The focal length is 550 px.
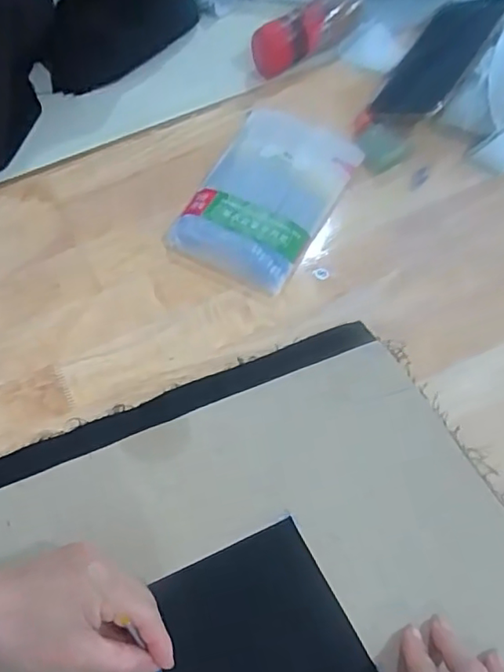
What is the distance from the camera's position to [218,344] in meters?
0.465

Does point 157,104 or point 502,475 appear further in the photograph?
point 157,104

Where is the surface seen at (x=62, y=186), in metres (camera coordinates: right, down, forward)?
(-0.183, -0.132, 0.556)

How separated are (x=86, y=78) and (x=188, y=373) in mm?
359

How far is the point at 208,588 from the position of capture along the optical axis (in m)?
0.343

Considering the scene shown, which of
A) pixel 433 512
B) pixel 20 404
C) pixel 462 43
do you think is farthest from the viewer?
pixel 462 43

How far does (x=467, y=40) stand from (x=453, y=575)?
473mm

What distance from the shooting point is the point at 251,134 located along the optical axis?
0.581 meters

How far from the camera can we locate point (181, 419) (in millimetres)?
407

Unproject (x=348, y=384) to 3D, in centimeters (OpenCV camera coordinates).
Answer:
(7.0, 4.2, 42.9)

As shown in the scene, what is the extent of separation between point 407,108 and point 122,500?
1.454ft

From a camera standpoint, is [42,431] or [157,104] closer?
[42,431]

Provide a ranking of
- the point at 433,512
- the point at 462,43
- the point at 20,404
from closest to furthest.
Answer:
the point at 433,512
the point at 20,404
the point at 462,43

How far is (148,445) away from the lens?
1.295 feet

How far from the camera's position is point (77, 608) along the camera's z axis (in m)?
0.257

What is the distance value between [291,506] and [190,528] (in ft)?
0.239

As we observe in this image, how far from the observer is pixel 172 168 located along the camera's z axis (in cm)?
57.1

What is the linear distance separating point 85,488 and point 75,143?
14.52 inches

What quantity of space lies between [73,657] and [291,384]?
9.86 inches

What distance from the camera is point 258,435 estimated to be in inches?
15.89

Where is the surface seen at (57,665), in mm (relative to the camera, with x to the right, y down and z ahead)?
(-103, 173, 249)

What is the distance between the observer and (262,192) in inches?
20.71
